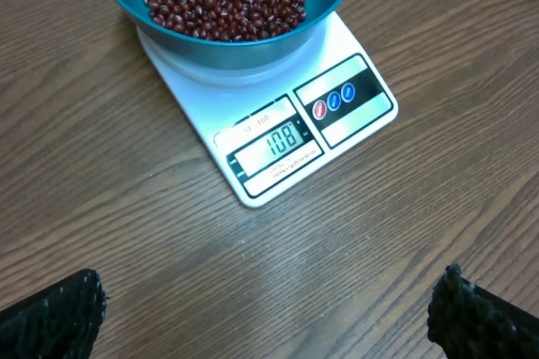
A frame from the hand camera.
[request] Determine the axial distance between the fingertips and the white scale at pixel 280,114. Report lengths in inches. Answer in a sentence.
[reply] The remaining forward travel before the fingers are even with the white scale at pixel 280,114 is 7.4 inches.
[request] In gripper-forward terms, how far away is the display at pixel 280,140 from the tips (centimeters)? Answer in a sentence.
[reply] Counting only the direction the gripper points, the display at pixel 280,140 is ahead of the jaw tips by 17.7 centimeters.
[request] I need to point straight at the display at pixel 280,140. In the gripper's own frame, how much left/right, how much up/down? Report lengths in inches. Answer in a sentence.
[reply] In the gripper frame, pointing the fingers straight at the display at pixel 280,140 calls for a shift of 0.2 inches right and 1.0 inches down.
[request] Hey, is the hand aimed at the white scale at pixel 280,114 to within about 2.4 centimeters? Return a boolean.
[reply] True
